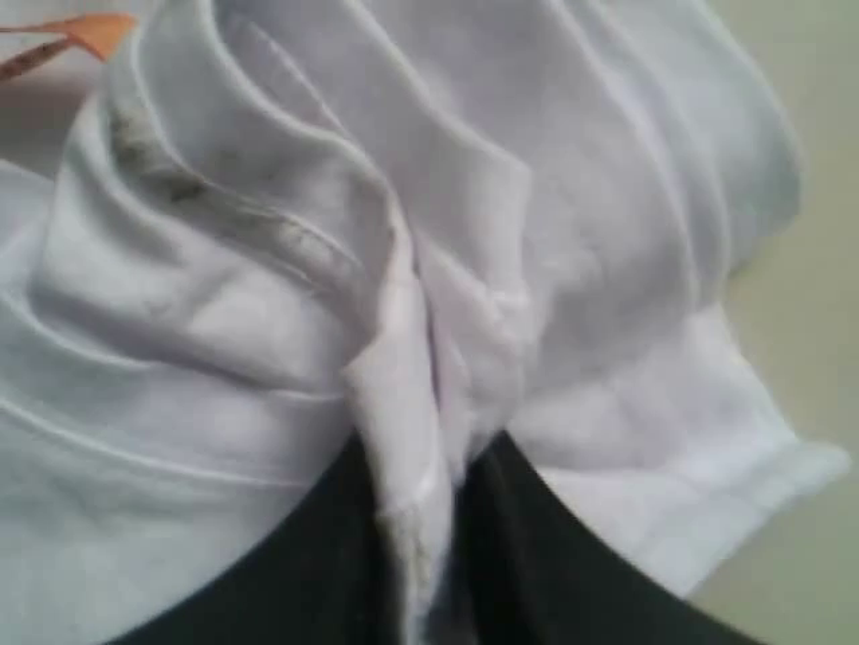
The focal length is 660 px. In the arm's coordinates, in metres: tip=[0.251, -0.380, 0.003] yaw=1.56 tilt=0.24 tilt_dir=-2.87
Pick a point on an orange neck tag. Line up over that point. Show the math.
Orange neck tag: pixel (81, 32)
Going straight down, the gripper lands at: (436, 469)
Gap right in the picture ~ -0.075 m
Gap up in the picture ~ 0.081 m
Picture right, in the arm's axes = (cos(yaw), sin(yaw)) = (cos(1.56), sin(1.56)) = (0.011, 1.000)
Picture up, in the arm's axes = (-sin(yaw), cos(yaw)) = (-1.000, 0.011)
Move = gap right * picture right + gap up * picture up = -0.075 * (0.011, 1.000) + 0.081 * (-1.000, 0.011) = (-0.082, -0.074) m
Goal = tip + move = (0.251, -0.380) + (-0.082, -0.074) = (0.169, -0.454) m
Distance to move = sqrt((-0.082)**2 + (-0.074)**2) = 0.110 m
Lined up to begin with (within 0.02 m)? 0.110 >= 0.02, so no
